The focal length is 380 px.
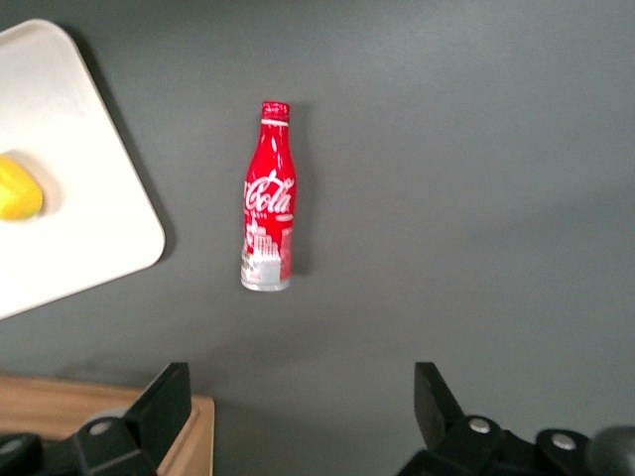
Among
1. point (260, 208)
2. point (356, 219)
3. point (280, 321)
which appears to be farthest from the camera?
point (280, 321)

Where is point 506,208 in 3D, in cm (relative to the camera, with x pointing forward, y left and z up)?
(41.2, -20.0, 3.2)

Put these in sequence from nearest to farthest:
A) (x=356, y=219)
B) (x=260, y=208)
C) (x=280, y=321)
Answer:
(x=260, y=208) → (x=356, y=219) → (x=280, y=321)

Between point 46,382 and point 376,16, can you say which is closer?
point 376,16

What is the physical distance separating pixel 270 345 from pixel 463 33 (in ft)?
1.304

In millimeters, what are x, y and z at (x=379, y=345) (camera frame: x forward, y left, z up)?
(455, -68, -128)

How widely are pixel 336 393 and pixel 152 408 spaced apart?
0.396 metres

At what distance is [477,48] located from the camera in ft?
1.231

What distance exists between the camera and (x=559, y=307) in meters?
0.438

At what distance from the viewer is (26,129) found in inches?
16.00

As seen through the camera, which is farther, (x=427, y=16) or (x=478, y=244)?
(x=478, y=244)

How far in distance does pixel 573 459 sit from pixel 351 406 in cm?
42.6

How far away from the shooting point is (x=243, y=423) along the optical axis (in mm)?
488

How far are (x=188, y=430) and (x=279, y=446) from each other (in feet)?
0.430

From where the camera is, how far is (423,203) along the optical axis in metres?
0.414

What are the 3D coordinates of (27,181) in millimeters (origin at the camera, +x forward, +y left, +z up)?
(397, 310, 59)

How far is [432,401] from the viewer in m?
0.112

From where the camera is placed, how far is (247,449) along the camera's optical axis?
0.497 metres

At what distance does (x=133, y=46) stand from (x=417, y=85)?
0.954 feet

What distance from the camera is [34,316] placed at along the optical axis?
1.513 feet

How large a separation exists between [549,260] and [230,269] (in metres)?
0.359

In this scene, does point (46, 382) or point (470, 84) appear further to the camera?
point (46, 382)

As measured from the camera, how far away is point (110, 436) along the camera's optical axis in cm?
9.2
